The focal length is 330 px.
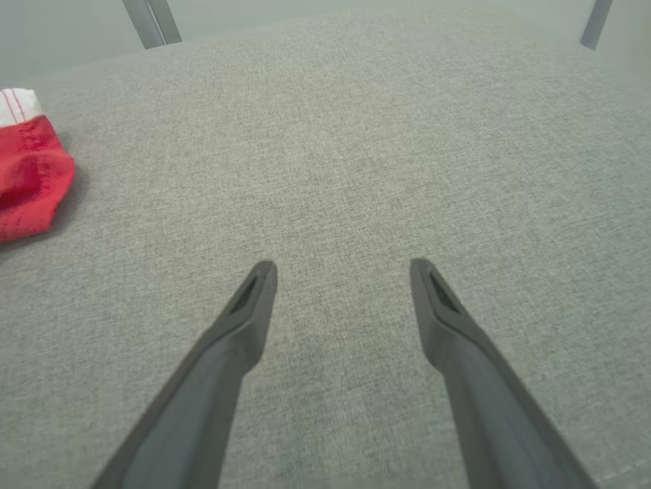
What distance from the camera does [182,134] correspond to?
0.693ft

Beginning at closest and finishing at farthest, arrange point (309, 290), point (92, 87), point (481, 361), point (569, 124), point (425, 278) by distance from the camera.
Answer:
point (481, 361)
point (425, 278)
point (309, 290)
point (569, 124)
point (92, 87)

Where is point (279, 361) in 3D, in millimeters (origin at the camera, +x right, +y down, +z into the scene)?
(-18, 45, 128)

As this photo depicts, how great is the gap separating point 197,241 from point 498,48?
10.91 inches

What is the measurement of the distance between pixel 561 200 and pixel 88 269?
232 millimetres

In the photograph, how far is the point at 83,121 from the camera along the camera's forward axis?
23.5 cm

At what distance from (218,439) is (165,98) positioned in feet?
0.811

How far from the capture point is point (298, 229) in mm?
160

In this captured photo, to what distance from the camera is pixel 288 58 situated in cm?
27.0

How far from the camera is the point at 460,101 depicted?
0.215m

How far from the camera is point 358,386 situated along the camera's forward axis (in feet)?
0.397

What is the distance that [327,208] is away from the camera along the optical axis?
0.167 metres

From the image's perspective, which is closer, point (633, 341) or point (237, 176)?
point (633, 341)

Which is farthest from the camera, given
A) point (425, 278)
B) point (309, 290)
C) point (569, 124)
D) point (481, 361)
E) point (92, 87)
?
point (92, 87)

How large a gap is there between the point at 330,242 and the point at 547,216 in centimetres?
10.6

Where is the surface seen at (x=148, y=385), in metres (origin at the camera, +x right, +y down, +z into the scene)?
(-0.068, 0.054, 0.126)

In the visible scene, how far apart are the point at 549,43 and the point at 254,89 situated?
0.807 feet

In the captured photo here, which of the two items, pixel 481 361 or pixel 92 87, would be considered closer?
pixel 481 361

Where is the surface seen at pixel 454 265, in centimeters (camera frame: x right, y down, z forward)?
(5.7, 0.9, 14.6)

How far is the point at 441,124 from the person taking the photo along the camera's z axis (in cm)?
20.1

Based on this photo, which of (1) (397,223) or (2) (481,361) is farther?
(1) (397,223)

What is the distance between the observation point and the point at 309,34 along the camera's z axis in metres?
0.301

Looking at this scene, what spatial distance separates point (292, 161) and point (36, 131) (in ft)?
0.499
